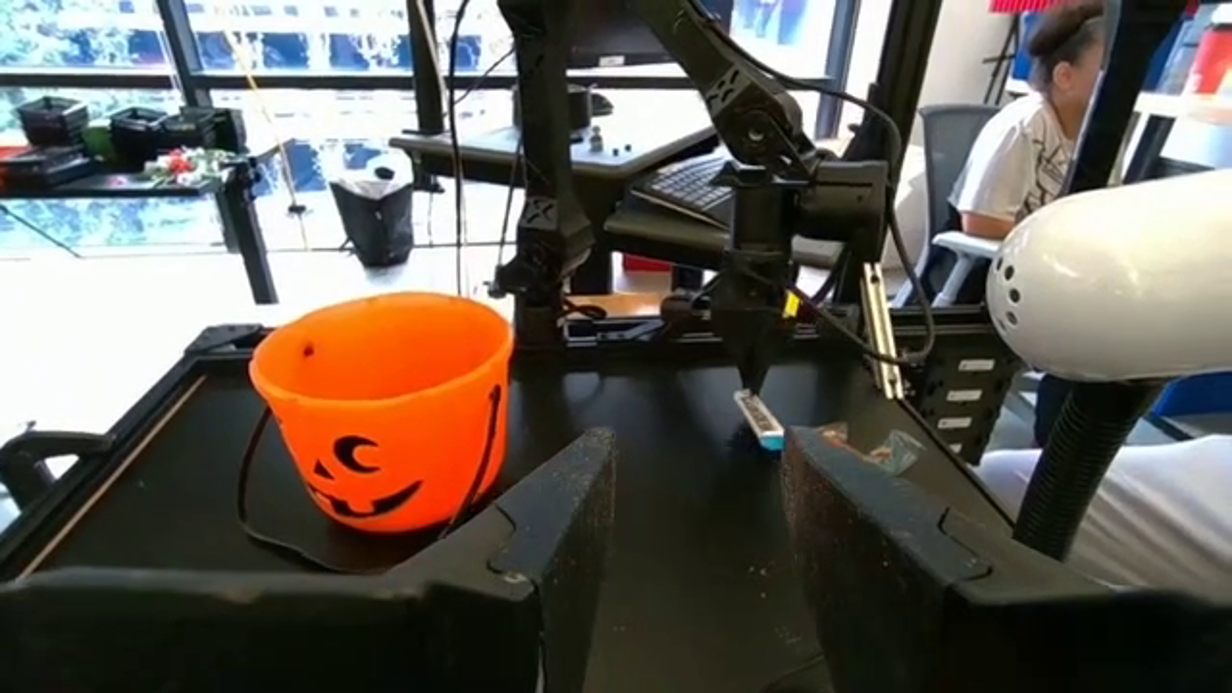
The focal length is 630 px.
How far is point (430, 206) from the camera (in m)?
3.029
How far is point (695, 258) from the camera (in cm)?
92.7
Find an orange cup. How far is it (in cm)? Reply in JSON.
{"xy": [378, 374], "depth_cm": 52.7}
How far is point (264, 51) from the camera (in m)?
3.035
